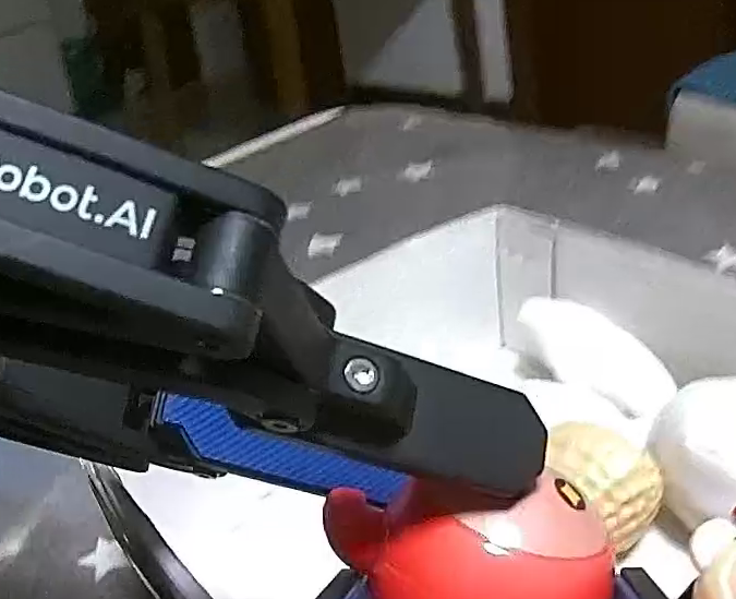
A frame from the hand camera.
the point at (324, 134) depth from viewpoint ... 71 centimeters
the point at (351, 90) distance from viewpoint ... 306 centimeters
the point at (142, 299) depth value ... 8 centimeters
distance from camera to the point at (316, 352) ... 11 centimeters
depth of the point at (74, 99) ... 421 centimeters
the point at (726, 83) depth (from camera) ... 113 centimeters
